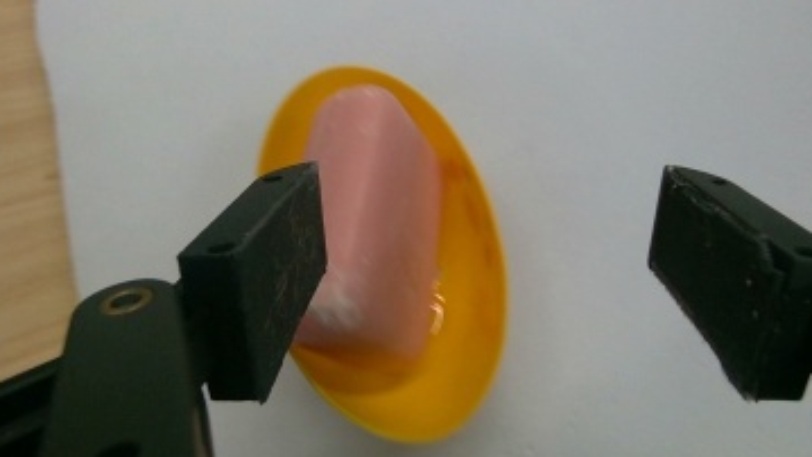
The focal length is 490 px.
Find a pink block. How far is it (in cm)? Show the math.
Pixel: (372, 152)
Edges: (365, 349), (377, 89)
Apparent size = √((377 - 365)² + (349 - 89)²) = 260 px
Real size ≈ 7.8 cm
Distance = focal length · real size / apparent size = 490 · 7.8 / 260 = 14.7 cm
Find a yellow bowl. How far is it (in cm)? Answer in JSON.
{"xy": [412, 406], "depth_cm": 14.2}
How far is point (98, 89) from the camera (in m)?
0.236
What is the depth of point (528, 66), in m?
0.263
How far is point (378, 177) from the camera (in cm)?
13.9
